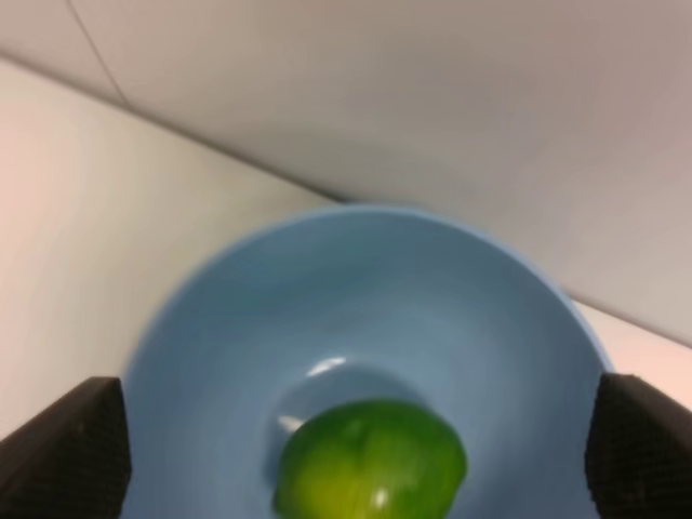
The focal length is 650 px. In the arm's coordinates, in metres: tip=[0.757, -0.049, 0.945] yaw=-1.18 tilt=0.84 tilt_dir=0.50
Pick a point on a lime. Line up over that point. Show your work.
Lime: pixel (370, 460)
Spot straight below the gripper: (402, 502)
Offset right in the picture ≈ -0.011 m
Offset up in the picture ≈ 0.015 m
Picture right, in the arm's axes = (cos(yaw), sin(yaw)) = (cos(-1.18), sin(-1.18)) = (0.381, -0.925)
Picture up, in the arm's axes = (-sin(yaw), cos(yaw)) = (0.925, 0.381)
Move = offset right × picture right + offset up × picture up = -0.011 × (0.381, -0.925) + 0.015 × (0.925, 0.381) = (0.010, 0.016) m
Target = tip + move = (0.757, -0.049) + (0.010, 0.016) = (0.767, -0.033) m
Distance to move = √(0.010² + 0.016²) = 0.019 m
Lined up to begin with (within 0.02 m)? 0.019 < 0.02, so yes
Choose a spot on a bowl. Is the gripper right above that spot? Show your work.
Bowl: pixel (216, 324)
Spot straight below the gripper: (402, 502)
Offset right in the picture ≈ -0.081 m
Offset up in the picture ≈ 0.079 m
Picture right, in the arm's axes = (cos(yaw), sin(yaw)) = (cos(-1.18), sin(-1.18)) = (0.381, -0.925)
Picture up, in the arm's axes = (-sin(yaw), cos(yaw)) = (0.925, 0.381)
Move = offset right × picture right + offset up × picture up = -0.081 × (0.381, -0.925) + 0.079 × (0.925, 0.381) = (0.042, 0.105) m
Target = tip + move = (0.757, -0.049) + (0.042, 0.105) = (0.799, 0.056) m
Distance to move = √(0.042² + 0.105²) = 0.113 m
Lined up (within 0.02 m)? 0.113 ≥ 0.02, so no
